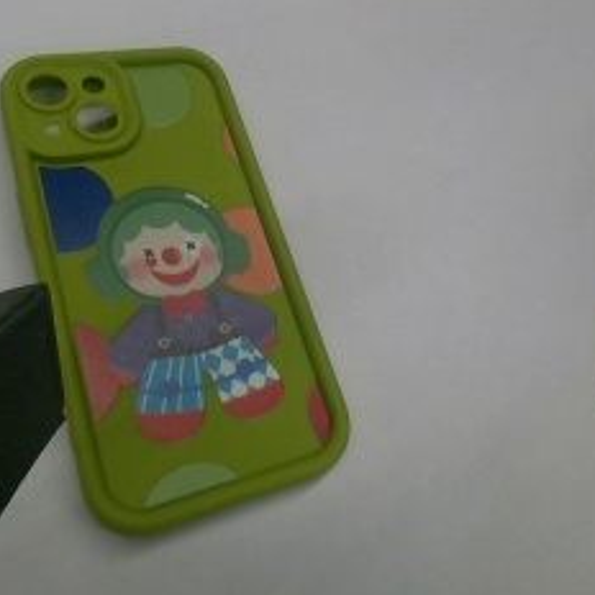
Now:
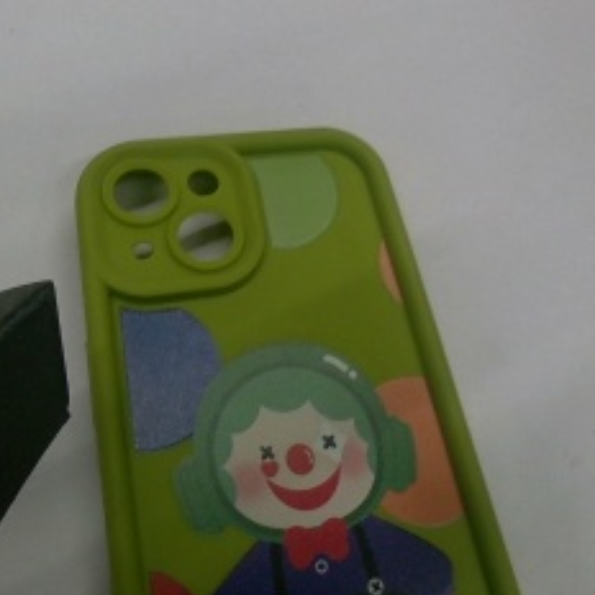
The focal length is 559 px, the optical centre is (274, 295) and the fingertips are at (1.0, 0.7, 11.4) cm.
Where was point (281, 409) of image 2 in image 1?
[157, 227]
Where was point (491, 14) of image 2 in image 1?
out of view
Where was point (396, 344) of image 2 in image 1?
[235, 188]
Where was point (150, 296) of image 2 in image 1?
[60, 157]
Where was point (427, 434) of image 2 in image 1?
[256, 240]
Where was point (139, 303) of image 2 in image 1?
[53, 163]
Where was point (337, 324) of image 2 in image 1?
[194, 175]
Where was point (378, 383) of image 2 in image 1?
[223, 211]
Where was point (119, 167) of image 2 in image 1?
[30, 73]
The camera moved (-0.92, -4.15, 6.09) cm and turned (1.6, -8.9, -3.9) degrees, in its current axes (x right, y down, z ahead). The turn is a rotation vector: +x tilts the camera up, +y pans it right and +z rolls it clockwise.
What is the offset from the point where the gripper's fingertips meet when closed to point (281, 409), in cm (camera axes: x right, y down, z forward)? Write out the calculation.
Same point in image 1: (157, 227)
Lens distortion: small
Without the rotation = (157, 227) rotated by (-1.6, 8.9, 3.9) degrees = (250, 239)
Disparity in y = 239 - 409 = -170 px
Pixels from centre = 239 - 295 = -56 px
Depth = (focal length * move down - pixels from centre * move ahead) / disparity = (559 * (-4.15) - (-56) * 6.09) / (-170) = (-2319.85 - (-341.04)) / (-170) = -1978.81 / (-170) = 11.6 cm
Right of the camera = (x - centre x) * depth / focal length = (281 - 274) * 11.6 / 559 = 0.1 cm
Down from the camera = (y - centre y) * depth / focal length = (409 - 295) * 11.6 / 559 = 2.4 cm
From the fingertips = (right, down, depth) - fingertips = (0.1, 2.4, 11.6) - (1.0, 0.7, 11.4) = (-0.9, 1.7, 0.2) cm
Between the fingers? maybe
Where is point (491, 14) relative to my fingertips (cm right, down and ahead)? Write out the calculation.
Same point in image 1: out of view, so can't triangulate
Depth by eye: about 19.0 cm
Right of the camera: about 7.4 cm
Down from the camera: about -9.7 cm
From the fingertips = (right, down, depth) - fingertips = (7.4, -9.7, 19.0) - (1.0, 0.7, 11.4) = (6.4, -10.4, 7.6) cm
Between the fingers? no
